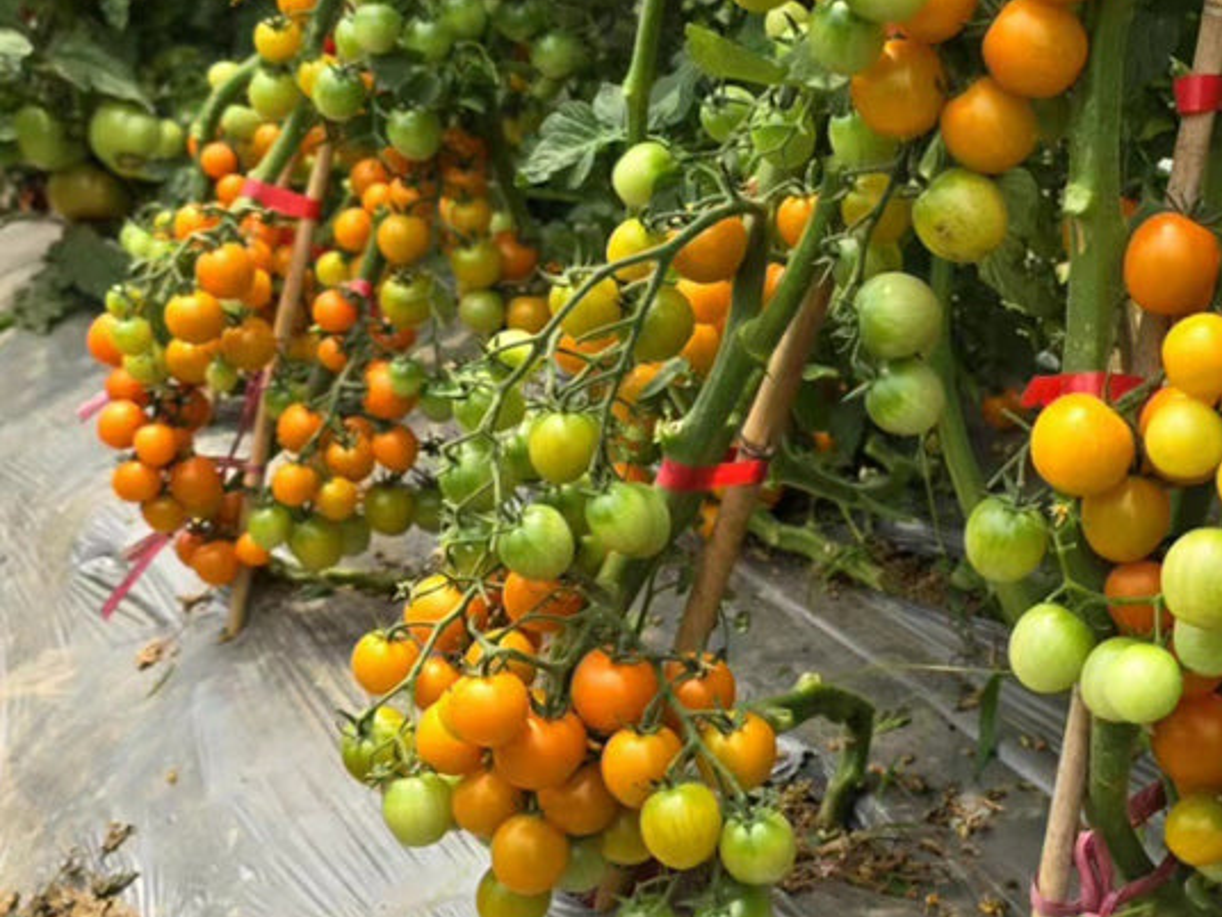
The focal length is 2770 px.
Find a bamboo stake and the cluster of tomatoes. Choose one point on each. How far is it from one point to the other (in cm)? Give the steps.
Bamboo stake: at (1145, 341), depth: about 88.8 cm
Cluster of tomatoes: at (573, 763), depth: about 99.1 cm
Gap across the image: about 24.9 cm
Depth gap = 99.1 - 88.8 = 10.3 cm
Total distance = sqrt(gap across the image^2 + depth gap^2) = sqrt(24.9^2 + 10.3^2) = 26.9 cm
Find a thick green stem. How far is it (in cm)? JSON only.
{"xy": [1109, 78], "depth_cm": 86.8}
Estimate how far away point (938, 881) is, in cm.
118.6
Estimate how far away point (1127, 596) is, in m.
0.853
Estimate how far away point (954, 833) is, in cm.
122.6
